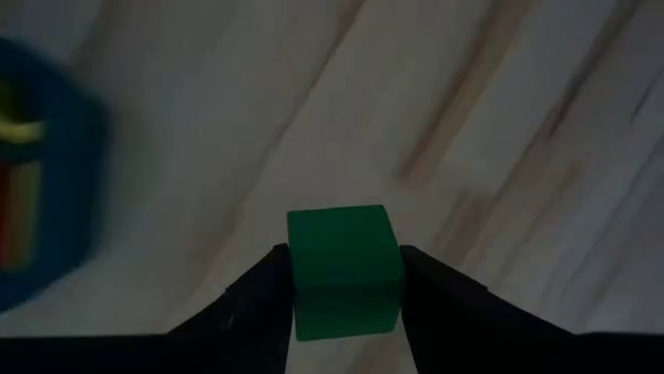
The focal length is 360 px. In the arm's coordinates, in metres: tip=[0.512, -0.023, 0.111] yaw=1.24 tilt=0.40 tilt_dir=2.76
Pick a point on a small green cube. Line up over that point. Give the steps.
Small green cube: pixel (340, 270)
Spot straight below the gripper: (346, 262)
Offset right in the image ≈ -0.003 m
Offset up in the image ≈ 0.000 m
Image right, in the arm's axes = (cos(yaw), sin(yaw)) = (cos(1.24), sin(1.24)) = (0.325, 0.946)
Image up, in the arm's axes = (-sin(yaw), cos(yaw)) = (-0.946, 0.325)
Move = offset right × image right + offset up × image up = -0.003 × (0.325, 0.946) + 0.000 × (-0.946, 0.325) = (-0.001, -0.003) m
Target = tip + move = (0.512, -0.023) + (-0.001, -0.003) = (0.511, -0.026) m
Length of the move = √((-0.001)² + (-0.003)²) = 0.003 m
Lined up before moving (within 0.02 m)? 0.003 < 0.02, so yes
